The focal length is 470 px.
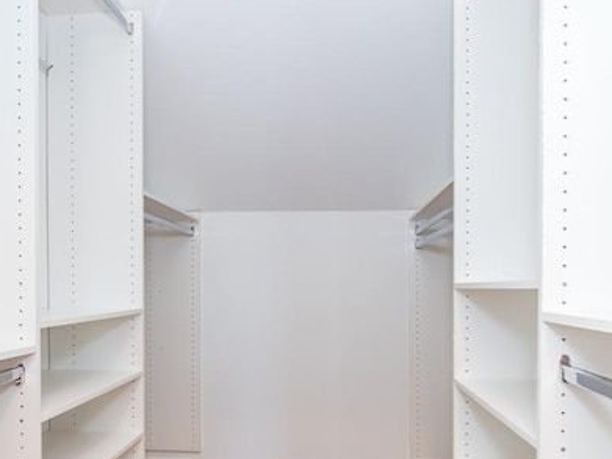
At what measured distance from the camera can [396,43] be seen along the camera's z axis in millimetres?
1768

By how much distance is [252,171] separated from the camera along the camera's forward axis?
6.96ft

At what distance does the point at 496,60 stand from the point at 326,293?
4.02 feet

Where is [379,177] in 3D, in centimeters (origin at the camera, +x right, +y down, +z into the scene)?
(32, -22, 213)

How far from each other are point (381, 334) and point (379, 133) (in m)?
0.91

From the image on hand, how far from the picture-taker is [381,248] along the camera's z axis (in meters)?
2.26

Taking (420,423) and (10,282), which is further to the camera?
(420,423)

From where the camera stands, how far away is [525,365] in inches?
58.7

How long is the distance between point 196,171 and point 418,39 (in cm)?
105

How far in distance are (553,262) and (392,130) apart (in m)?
1.23

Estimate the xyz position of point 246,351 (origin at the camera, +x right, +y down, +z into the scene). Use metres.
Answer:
(-0.29, 0.60, 2.25)

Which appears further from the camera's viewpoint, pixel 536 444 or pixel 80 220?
pixel 80 220

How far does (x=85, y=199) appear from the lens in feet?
5.37

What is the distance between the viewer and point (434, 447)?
2.10 metres

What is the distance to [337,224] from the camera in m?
2.29

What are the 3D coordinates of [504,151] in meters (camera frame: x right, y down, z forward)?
(0.59, -0.23, 1.45)

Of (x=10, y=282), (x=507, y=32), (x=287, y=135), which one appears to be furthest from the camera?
(x=287, y=135)

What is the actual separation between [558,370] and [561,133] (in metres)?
0.42

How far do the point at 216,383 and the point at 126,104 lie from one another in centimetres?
132

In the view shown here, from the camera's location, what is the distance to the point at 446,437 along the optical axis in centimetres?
211

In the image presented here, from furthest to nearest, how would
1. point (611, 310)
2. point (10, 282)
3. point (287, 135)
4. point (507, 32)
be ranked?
point (287, 135)
point (507, 32)
point (10, 282)
point (611, 310)

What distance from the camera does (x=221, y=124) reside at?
6.51 ft

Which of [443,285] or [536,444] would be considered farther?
[443,285]
